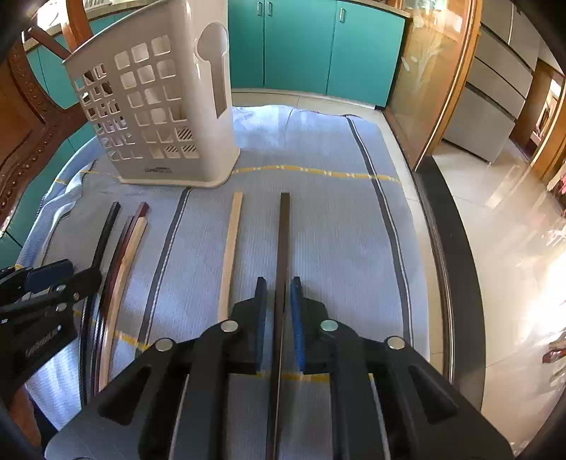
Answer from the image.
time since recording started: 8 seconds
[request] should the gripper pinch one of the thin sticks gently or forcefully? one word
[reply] gently
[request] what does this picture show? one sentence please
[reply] a black gripper is reaching over a cloth-covered table with several thin sticks and a plastic basket on it.
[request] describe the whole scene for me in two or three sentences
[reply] a table covered with a blue-grey striped cloth holds several light and dark thin sticks, with an off-white plastic basket at the back. black gripper parts come in from the bottom and left. behind the table there are teal cabinets, and a shiny pale floor is visible on the right.
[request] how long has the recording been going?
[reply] 8 seconds
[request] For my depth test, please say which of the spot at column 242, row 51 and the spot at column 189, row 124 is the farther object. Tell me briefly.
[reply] That would be the spot at column 242, row 51.
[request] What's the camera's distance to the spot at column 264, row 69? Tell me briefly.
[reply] The spot at column 264, row 69 sits about 1172 mm away.
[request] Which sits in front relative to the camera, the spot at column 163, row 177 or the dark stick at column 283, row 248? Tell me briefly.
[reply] The dark stick at column 283, row 248 is closest.
